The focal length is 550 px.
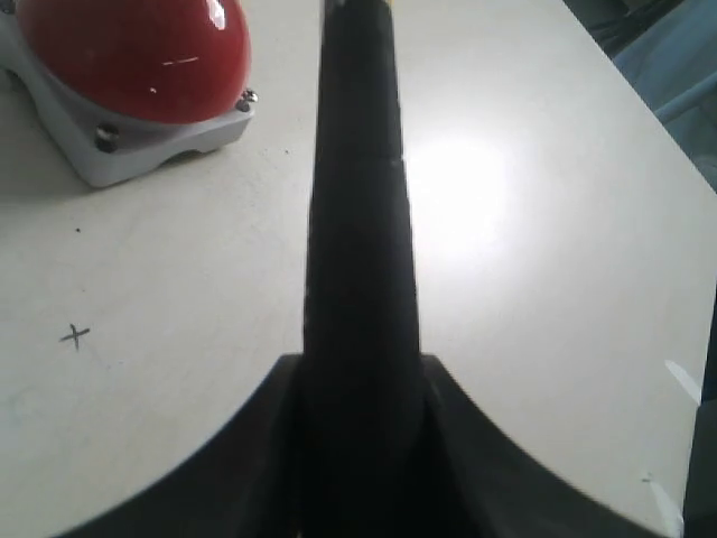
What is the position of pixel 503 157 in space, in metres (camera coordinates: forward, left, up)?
(0.448, -0.119, 0.070)

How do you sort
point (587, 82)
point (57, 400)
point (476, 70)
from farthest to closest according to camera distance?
1. point (587, 82)
2. point (476, 70)
3. point (57, 400)

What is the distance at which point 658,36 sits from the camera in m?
1.93

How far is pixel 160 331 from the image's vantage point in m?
0.22

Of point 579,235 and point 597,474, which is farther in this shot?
point 579,235

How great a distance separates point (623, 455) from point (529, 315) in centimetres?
10.5

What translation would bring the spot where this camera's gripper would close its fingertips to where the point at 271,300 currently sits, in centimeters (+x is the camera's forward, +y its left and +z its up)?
(13.8, 4.1, 0.5)

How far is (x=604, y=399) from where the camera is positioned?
375 millimetres

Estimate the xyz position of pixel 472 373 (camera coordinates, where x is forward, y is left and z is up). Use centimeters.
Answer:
(31.2, -6.5, -7.3)

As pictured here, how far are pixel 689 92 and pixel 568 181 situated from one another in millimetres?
1420

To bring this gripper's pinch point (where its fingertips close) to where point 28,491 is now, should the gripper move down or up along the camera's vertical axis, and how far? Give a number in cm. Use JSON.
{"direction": "down", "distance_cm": 4.5}

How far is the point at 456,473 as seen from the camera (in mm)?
73

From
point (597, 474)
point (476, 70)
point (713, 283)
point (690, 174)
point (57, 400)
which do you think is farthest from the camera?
point (690, 174)

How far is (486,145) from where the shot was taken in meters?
0.44

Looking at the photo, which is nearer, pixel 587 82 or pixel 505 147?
pixel 505 147

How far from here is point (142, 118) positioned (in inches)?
8.45

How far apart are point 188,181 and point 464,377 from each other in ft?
0.59

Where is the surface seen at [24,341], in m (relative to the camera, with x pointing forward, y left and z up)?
(0.192, 0.114, -0.033)

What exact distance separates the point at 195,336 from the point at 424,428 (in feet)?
0.52

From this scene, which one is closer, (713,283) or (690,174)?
(713,283)

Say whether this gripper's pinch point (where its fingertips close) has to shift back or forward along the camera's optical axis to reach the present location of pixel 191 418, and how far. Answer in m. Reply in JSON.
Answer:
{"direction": "forward", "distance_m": 0.092}

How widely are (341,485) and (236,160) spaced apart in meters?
0.23

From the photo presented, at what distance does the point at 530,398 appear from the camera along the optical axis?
33.2 cm

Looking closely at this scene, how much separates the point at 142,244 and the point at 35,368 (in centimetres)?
6.3

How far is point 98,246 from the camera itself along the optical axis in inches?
8.74

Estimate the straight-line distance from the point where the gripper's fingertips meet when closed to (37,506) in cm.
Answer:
12.5

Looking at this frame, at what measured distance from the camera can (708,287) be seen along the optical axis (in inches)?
22.43
